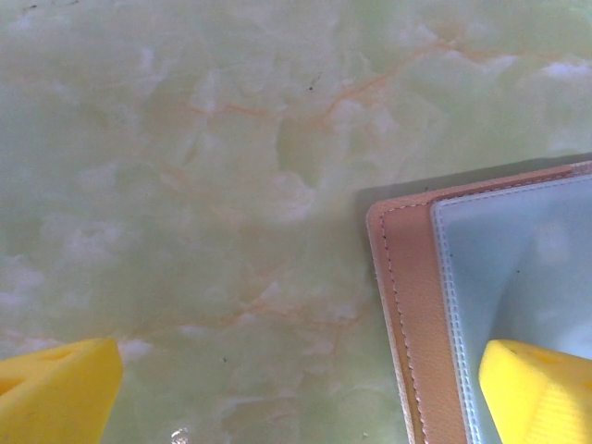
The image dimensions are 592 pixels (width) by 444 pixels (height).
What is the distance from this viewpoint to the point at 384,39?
0.349ft

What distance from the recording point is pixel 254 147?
103 mm

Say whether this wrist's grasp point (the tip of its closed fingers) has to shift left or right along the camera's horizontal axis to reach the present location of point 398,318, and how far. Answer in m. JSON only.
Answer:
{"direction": "right", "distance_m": 0.028}

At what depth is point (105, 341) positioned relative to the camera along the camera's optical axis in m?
0.088

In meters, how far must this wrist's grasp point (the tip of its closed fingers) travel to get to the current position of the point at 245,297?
0.018

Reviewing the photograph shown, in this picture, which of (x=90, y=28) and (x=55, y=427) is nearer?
(x=55, y=427)

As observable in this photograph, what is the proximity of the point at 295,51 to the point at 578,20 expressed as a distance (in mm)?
86

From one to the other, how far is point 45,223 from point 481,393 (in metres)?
0.130

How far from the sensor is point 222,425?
0.325ft

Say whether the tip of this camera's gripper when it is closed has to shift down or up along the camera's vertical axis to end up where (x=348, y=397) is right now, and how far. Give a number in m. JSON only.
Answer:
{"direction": "down", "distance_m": 0.019}

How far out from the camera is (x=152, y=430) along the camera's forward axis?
9.8 cm

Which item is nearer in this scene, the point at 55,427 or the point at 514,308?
the point at 55,427

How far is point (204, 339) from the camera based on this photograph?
100mm

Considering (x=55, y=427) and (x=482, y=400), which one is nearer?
(x=55, y=427)

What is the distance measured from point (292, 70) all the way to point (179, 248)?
60 mm

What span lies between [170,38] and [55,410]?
97 mm

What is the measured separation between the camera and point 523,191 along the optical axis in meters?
0.096

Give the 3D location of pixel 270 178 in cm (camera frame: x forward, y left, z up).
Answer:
(10.3, 0.7, 1.2)

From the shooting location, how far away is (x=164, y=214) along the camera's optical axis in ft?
0.333

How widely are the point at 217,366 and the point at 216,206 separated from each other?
44 millimetres

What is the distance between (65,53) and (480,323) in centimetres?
13.7

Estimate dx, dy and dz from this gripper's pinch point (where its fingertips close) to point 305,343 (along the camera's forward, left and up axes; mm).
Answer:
(6, -2, -4)

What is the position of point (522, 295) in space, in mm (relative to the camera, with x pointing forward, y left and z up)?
(93, -58, -19)

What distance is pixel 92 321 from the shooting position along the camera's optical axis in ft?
0.326

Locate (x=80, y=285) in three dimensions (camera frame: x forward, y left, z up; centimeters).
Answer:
(10.0, 6.0, -1.8)
